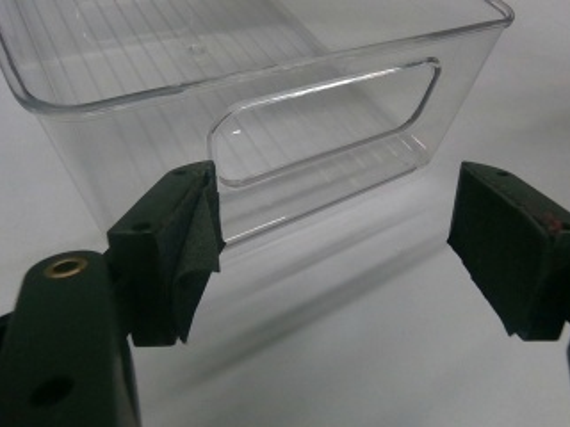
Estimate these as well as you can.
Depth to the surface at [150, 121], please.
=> 9.2 cm
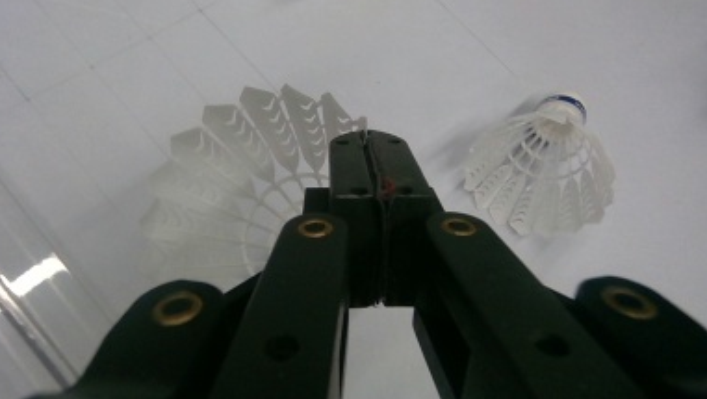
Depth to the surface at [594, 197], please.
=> 18.3 cm
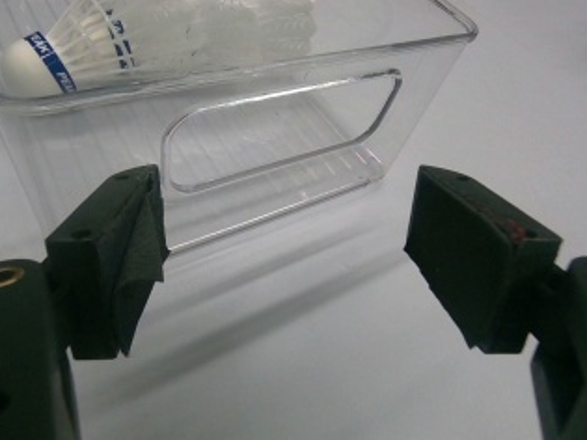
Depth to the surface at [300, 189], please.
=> 18.9 cm
